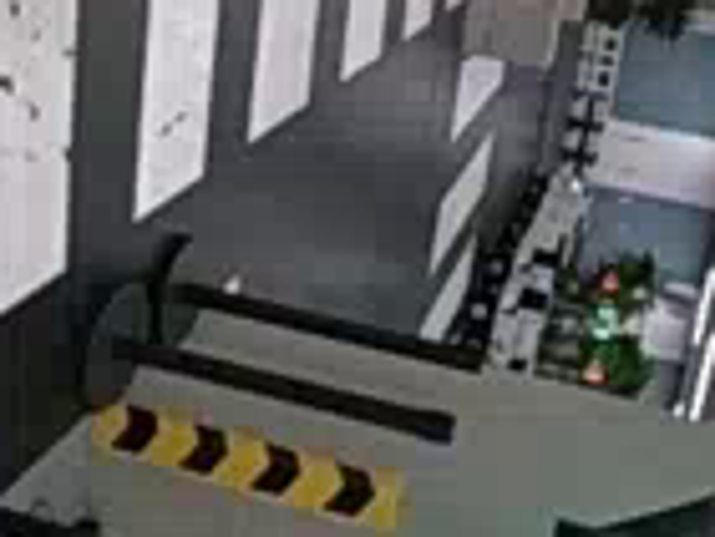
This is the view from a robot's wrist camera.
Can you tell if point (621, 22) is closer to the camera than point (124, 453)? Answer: nope
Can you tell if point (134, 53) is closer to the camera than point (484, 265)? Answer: yep
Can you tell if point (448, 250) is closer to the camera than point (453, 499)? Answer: nope
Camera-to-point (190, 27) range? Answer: 2.80 meters
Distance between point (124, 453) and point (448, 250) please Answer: 5.16 meters
